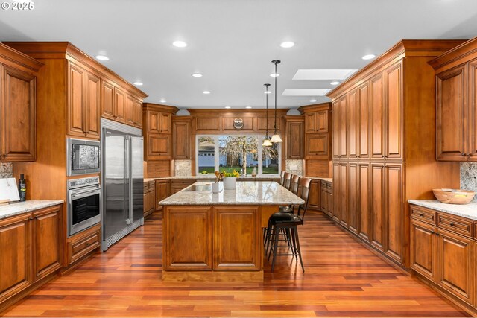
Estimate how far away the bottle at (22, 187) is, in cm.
337.3
